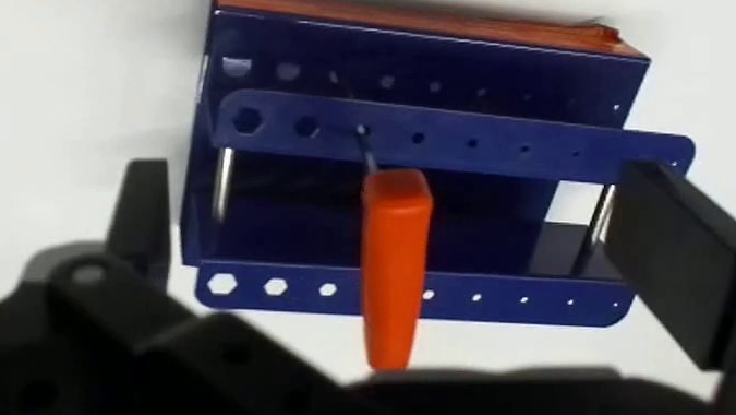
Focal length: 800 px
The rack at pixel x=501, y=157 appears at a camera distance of 334 millimetres.
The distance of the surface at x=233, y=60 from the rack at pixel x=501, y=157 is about 117 millimetres.
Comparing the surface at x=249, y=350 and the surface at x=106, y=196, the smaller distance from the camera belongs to the surface at x=249, y=350.
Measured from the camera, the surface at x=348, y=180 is 375 millimetres away.
